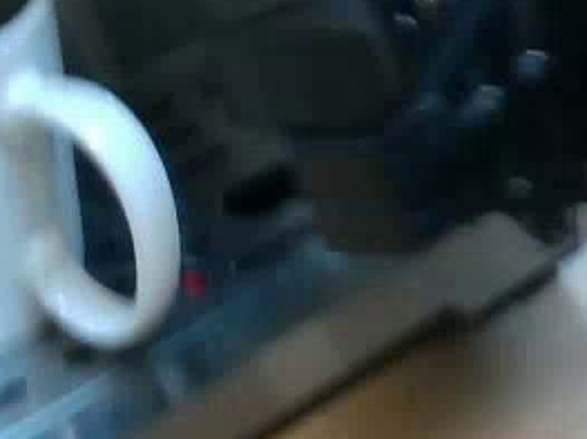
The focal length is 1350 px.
* **farther target (the point at x=358, y=168, the point at x=179, y=411):** the point at x=179, y=411
* **Euclidean distance the point at x=364, y=293 to the point at x=121, y=172:** 0.114 metres
* **dist the point at x=239, y=252 to the point at x=179, y=411:** 0.058 metres
* **farther item, the point at x=239, y=252 vs the point at x=121, y=172:** the point at x=239, y=252
* **the point at x=364, y=293/the point at x=467, y=141 farther from lens:** the point at x=364, y=293
* **distance from camera to the point at x=521, y=400:** 0.451 metres
